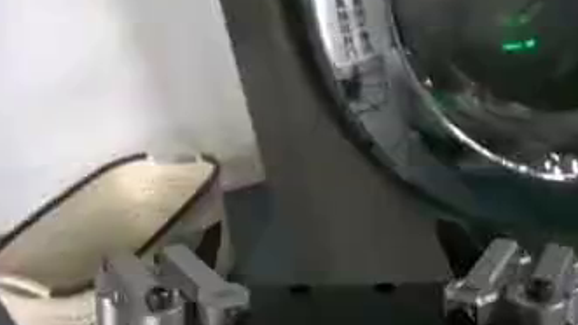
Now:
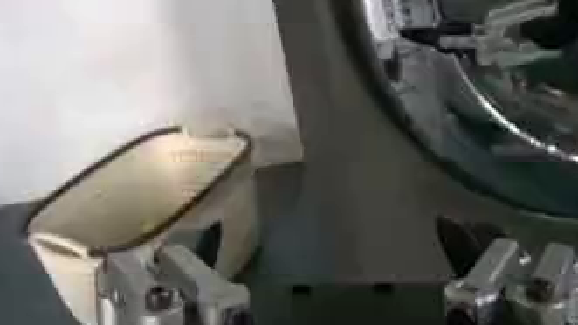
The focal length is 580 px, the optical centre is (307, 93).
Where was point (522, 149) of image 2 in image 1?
[489, 167]
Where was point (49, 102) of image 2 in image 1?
[9, 134]
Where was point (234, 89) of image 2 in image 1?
[201, 113]
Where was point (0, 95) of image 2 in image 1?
out of view
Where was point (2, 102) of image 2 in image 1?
out of view
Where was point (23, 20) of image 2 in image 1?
out of view
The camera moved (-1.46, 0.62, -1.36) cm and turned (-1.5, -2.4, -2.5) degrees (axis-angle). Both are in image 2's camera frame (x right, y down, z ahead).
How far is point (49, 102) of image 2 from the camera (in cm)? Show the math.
Match in image 1: (9, 134)
Lens distortion: small
Corrected for the turn = (9, 134) rotated by (1.5, 2.4, 2.5) degrees = (38, 106)
Shift in x = 38 − 49 = -11 px
Pixels from centre = 38 − 307 = -269 px
Depth = (focal length × move right − pixels from centre × move ahead) ÷ shift = (580 × (-1.46) − (-269) × (-1.36)) ÷ (-11) = (-846.8 − 365.84) ÷ (-11) = -1212.64 ÷ (-11) = 110.2 cm
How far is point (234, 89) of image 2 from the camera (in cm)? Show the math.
Match in image 1: (201, 113)
Lens distortion: small
Corrected for the turn = (201, 113) rotated by (1.5, 2.4, 2.5) degrees = (226, 94)
Shift in x = 226 − 234 = -8 px, too small to triangulate
Depth by eye ≈ 108.7 cm
